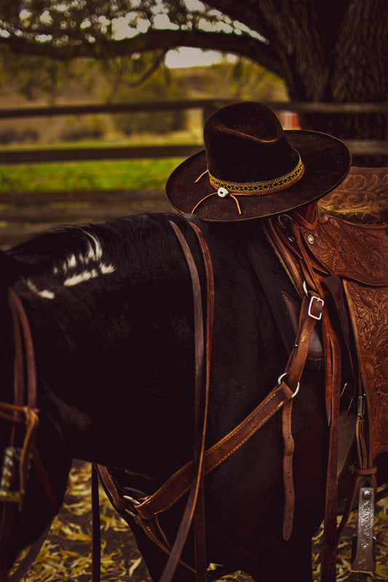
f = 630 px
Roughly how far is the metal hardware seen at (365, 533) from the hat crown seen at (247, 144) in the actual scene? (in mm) 817 mm
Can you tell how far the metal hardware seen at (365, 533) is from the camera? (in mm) 1289 mm
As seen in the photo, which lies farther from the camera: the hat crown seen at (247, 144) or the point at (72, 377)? the hat crown seen at (247, 144)
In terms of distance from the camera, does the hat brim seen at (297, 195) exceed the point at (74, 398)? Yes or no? yes
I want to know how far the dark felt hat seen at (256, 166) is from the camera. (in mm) 1189 mm
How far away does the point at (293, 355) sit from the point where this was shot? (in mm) 1145 mm
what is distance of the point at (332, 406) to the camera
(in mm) 1170 mm
